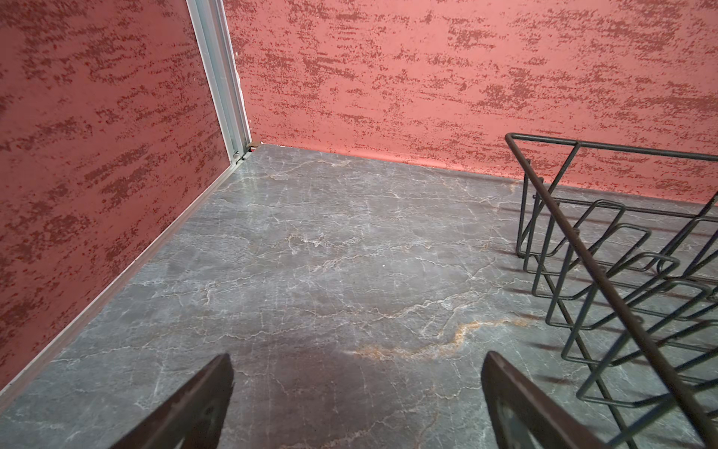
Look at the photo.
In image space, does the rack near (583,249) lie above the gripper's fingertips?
Yes.

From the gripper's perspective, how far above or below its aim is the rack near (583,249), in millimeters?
Up: 17 mm.

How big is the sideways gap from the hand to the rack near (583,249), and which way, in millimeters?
Right: 119 mm.

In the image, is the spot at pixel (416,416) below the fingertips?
Yes.

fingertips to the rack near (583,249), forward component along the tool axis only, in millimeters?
49 mm.

